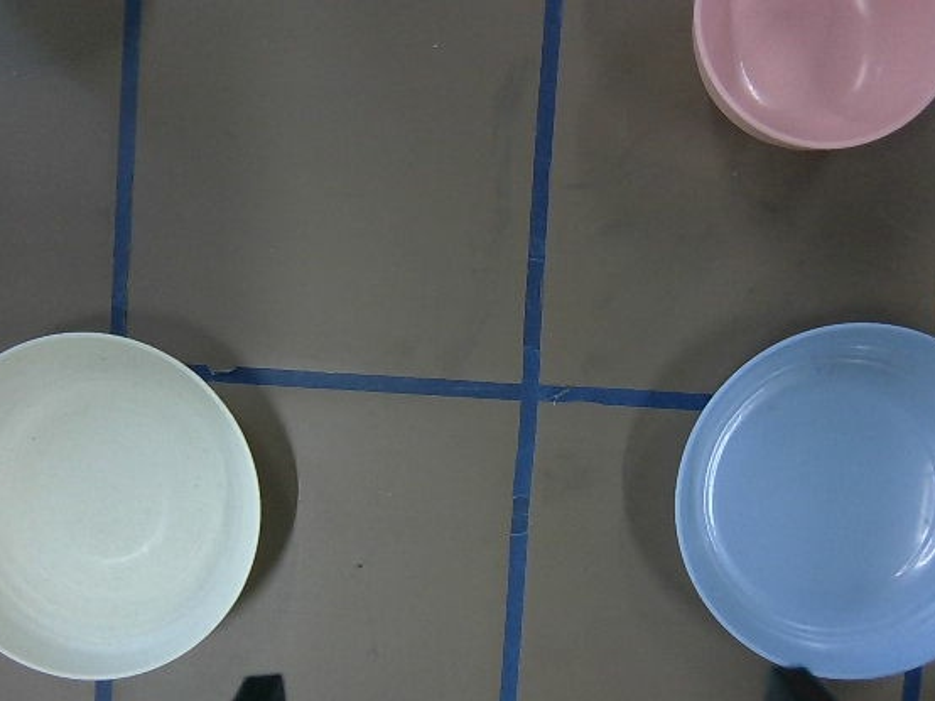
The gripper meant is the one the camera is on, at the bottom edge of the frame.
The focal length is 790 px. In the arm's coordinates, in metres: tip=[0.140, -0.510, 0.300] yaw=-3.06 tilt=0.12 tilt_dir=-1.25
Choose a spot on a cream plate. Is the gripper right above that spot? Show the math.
Cream plate: pixel (90, 502)
Spot straight below the gripper: (500, 506)
Offset right in the picture ≈ -0.245 m
Offset up in the picture ≈ 0.006 m
Picture right, in the arm's axes = (cos(yaw), sin(yaw)) = (cos(-3.06), sin(-3.06)) = (-0.997, -0.082)
Picture up, in the arm's axes = (-sin(yaw), cos(yaw)) = (0.082, -0.997)
Move = offset right × picture right + offset up × picture up = -0.245 × (-0.997, -0.082) + 0.006 × (0.082, -0.997) = (0.245, 0.014) m
Target = tip + move = (0.140, -0.510) + (0.245, 0.014) = (0.385, -0.496) m
Distance to move = √(0.245² + 0.014²) = 0.245 m
Lined up (within 0.02 m)? 0.245 ≥ 0.02, so no
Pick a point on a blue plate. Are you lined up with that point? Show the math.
Blue plate: pixel (837, 499)
Spot straight below the gripper: (500, 506)
Offset right in the picture ≈ 0.196 m
Offset up in the picture ≈ 0.002 m
Picture right, in the arm's axes = (cos(yaw), sin(yaw)) = (cos(-3.06), sin(-3.06)) = (-0.997, -0.082)
Picture up, in the arm's axes = (-sin(yaw), cos(yaw)) = (0.082, -0.997)
Move = offset right × picture right + offset up × picture up = 0.196 × (-0.997, -0.082) + 0.002 × (0.082, -0.997) = (-0.195, -0.018) m
Target = tip + move = (0.140, -0.510) + (-0.195, -0.018) = (-0.055, -0.528) m
Distance to move = √((-0.195)² + (-0.018)²) = 0.196 m
Lined up (within 0.02 m)? 0.196 ≥ 0.02, so no
